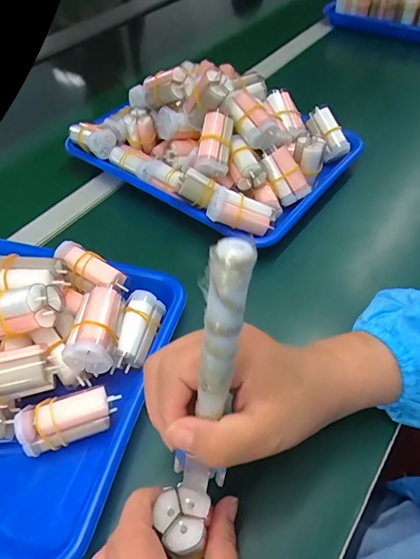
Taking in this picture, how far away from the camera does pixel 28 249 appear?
1.356 feet

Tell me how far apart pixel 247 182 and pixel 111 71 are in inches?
67.15

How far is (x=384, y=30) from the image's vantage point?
85.3 centimetres

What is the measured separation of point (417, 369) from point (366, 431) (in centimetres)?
7.8

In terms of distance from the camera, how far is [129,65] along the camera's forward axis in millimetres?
1755

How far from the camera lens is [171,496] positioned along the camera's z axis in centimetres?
23.8

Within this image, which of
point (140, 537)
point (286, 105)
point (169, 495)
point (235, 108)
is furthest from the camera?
point (286, 105)

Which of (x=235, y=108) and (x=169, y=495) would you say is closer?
(x=169, y=495)

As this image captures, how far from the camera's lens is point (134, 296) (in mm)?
357

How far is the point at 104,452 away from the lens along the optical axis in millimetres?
298

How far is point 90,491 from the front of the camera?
0.28 m

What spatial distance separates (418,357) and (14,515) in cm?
29.8

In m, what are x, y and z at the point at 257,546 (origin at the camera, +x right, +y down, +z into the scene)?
(0.035, 0.197, 0.295)

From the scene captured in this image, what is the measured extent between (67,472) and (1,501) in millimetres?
48

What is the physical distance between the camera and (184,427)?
0.672ft

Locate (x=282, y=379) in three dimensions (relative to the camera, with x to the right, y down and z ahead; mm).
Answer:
(40, 55, 222)

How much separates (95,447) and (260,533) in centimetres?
14.0

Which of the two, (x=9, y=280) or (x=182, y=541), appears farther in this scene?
(x=9, y=280)

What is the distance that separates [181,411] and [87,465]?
0.429 feet

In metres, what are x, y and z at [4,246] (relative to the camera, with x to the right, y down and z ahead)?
(-0.217, -0.035, 0.422)

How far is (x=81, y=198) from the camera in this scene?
0.54 m

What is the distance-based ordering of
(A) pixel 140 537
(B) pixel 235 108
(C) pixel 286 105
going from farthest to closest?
(C) pixel 286 105 → (B) pixel 235 108 → (A) pixel 140 537

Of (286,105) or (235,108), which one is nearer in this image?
(235,108)
